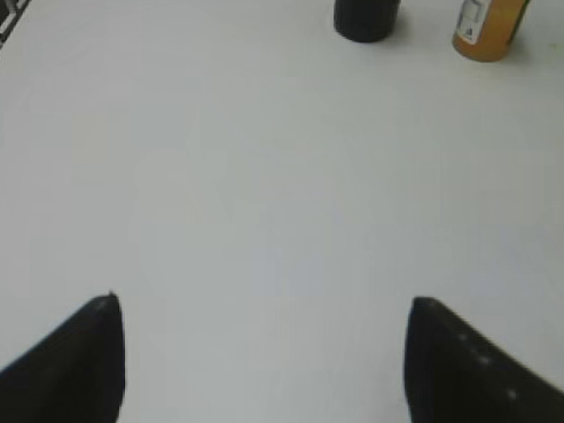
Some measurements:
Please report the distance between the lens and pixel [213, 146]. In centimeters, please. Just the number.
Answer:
45.5
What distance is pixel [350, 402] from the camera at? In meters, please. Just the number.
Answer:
0.335
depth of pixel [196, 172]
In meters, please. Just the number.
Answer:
0.437
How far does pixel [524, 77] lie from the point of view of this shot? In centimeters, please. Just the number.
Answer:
52.2
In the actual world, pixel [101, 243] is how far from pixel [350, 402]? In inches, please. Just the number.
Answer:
7.8
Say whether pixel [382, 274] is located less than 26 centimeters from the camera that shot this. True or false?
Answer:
false
